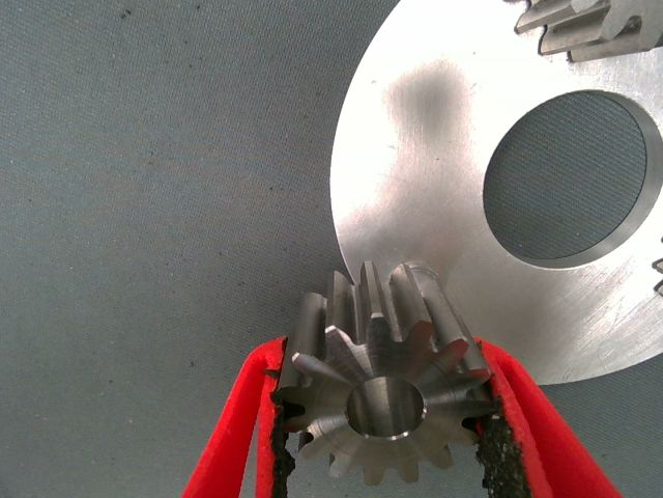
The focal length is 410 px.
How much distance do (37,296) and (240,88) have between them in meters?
0.099

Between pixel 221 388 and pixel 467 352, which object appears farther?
pixel 221 388

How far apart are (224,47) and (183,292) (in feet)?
0.249

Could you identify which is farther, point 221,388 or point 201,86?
point 221,388

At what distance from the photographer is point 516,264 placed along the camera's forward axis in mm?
123

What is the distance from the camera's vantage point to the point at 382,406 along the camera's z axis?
3.18 inches

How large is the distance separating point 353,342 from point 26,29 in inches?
4.73

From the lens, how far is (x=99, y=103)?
4.48 inches

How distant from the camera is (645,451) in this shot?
0.158 meters

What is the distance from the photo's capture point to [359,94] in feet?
0.350

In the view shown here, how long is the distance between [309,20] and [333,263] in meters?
0.069

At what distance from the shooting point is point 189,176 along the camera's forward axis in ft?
0.397

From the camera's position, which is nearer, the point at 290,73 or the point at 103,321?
the point at 290,73

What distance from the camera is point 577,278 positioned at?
0.409 feet

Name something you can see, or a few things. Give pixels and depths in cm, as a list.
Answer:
- round silver plate [456, 208]: 11.7 cm

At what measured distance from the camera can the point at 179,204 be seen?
0.124m

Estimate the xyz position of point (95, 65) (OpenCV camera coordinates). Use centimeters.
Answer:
(-6.7, -5.2, 11.0)

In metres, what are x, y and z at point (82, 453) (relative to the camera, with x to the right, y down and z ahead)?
(-0.103, 0.080, 0.161)
